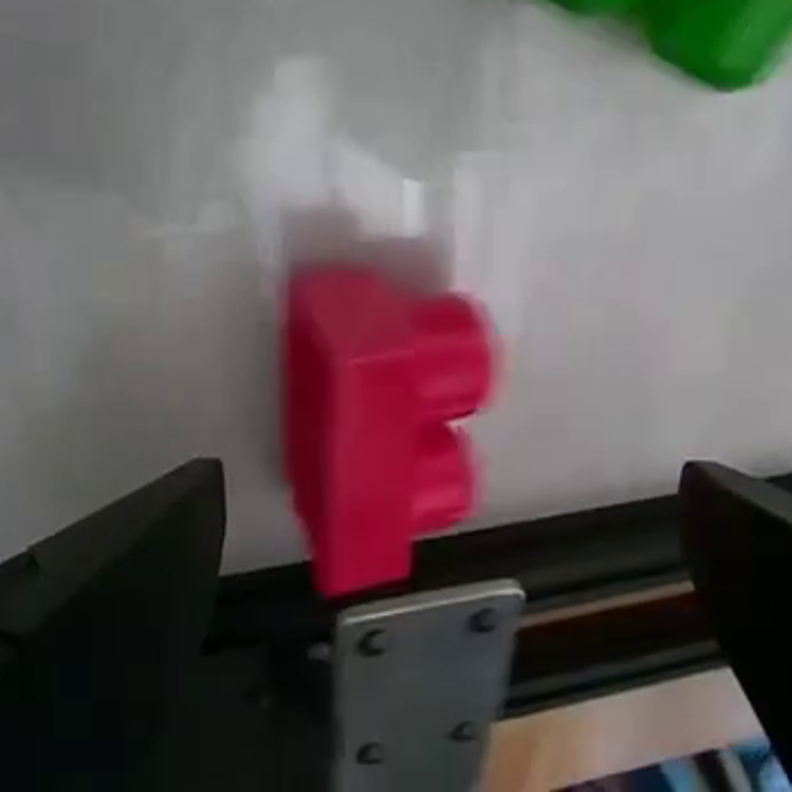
Which side of the red block near (387, 346), left or right from the camera's view, is nearer to the two-stud green block near (722, 14) for a hand to reach in?
Answer: right
If the robot finishes with the red block near (387, 346) and moves on to the two-stud green block near (722, 14), is its sideways motion in the image to the right or left?
Answer: right
